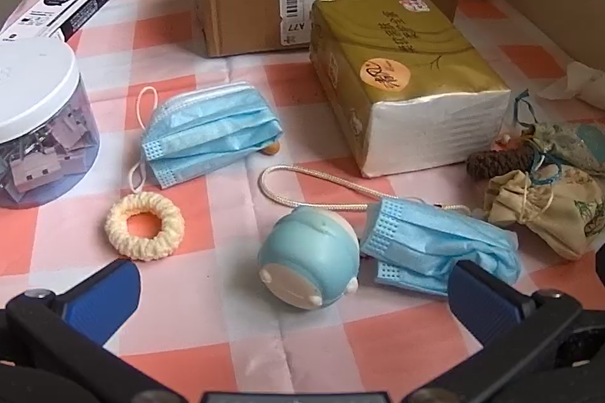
<question>Keeping the blue face mask where it is, which way must the black-and-white pen box @ (x=63, y=8) be moved to reach it, right or left?</question>
<answer>right</answer>
<question>If someone dragged the pale blue squishy toy to the black-and-white pen box @ (x=63, y=8), would that drag bring the object closer to the camera or farther from it?</question>
<answer>farther</answer>
<question>The black-and-white pen box @ (x=63, y=8) is fixed in place; which horizontal direction should the gold tissue pack be shifted to reach it?</question>
<answer>left</answer>
<question>From the camera's view, to reach the pale blue squishy toy, which way must the blue face mask travel horizontally?</question>
<answer>right</answer>
<question>To reach the gold tissue pack, which vertical direction in the picture must the pale blue squishy toy travel?</question>
<answer>up</answer>
<question>In the image, to move the black-and-white pen box @ (x=63, y=8) to the gold tissue pack, is the direction down or up?</question>
<answer>down</answer>
<question>Considering only the vertical axis of the image, is the blue face mask down or up from the pale blue squishy toy?</question>
<answer>up</answer>
<question>If the gold tissue pack stays put, does the black-and-white pen box @ (x=63, y=8) need a nudge closer to the camera or farther from the camera to meet it?</question>
<answer>closer</answer>
